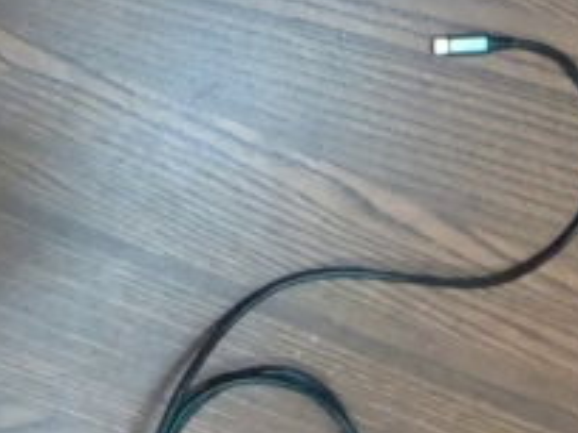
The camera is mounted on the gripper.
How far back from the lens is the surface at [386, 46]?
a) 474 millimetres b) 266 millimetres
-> a
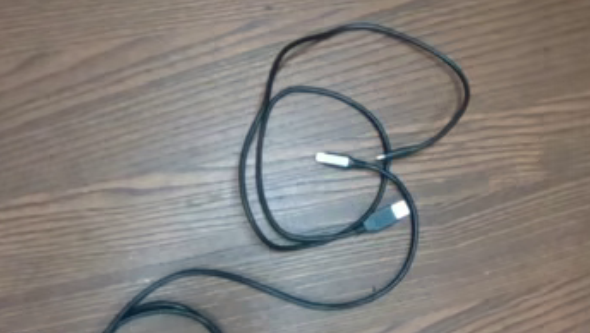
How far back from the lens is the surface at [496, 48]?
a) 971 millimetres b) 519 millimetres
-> b
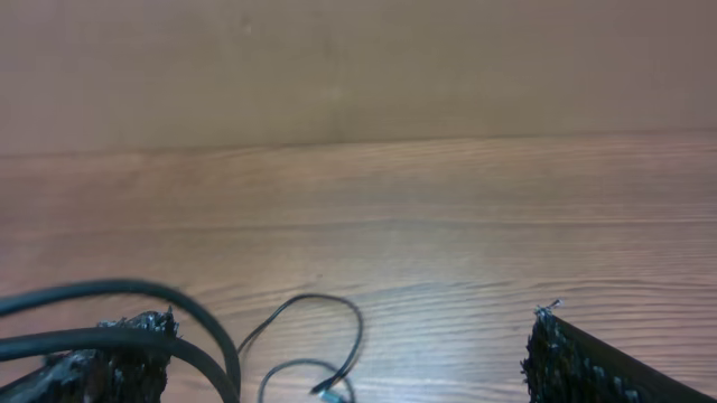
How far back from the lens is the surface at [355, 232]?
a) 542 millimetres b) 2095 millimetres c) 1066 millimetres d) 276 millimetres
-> a
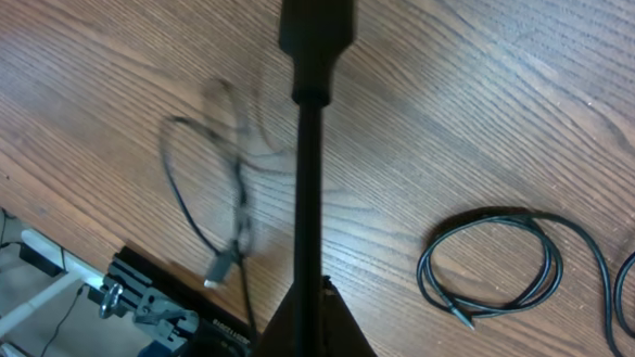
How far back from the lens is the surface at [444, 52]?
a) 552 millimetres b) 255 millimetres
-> b
